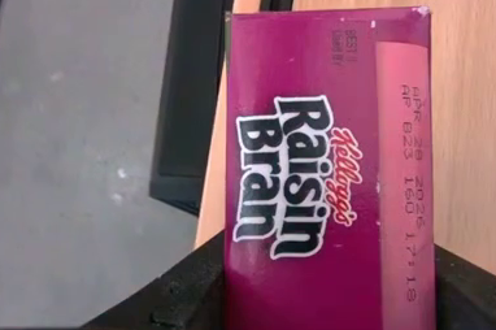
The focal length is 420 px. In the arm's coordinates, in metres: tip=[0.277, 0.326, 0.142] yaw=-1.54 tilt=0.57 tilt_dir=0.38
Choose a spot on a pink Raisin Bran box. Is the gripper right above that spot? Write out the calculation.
Pink Raisin Bran box: pixel (329, 178)
Spot straight below the gripper: (316, 242)
Error right in the image ≈ 0.007 m
Error up in the image ≈ 0.011 m
Image right, in the arm's axes = (cos(yaw), sin(yaw)) = (cos(-1.54), sin(-1.54)) = (0.031, -1.000)
Image up, in the arm's axes = (-sin(yaw), cos(yaw)) = (1.000, 0.031)
Move = error right × image right + error up × image up = 0.007 × (0.031, -1.000) + 0.011 × (1.000, 0.031) = (0.011, -0.007) m
New position = tip + move = (0.277, 0.326) + (0.011, -0.007) = (0.288, 0.319) m
Distance to move = √(0.011² + (-0.007)²) = 0.013 m
Lined up (within 0.02 m)? 0.013 < 0.02, so yes
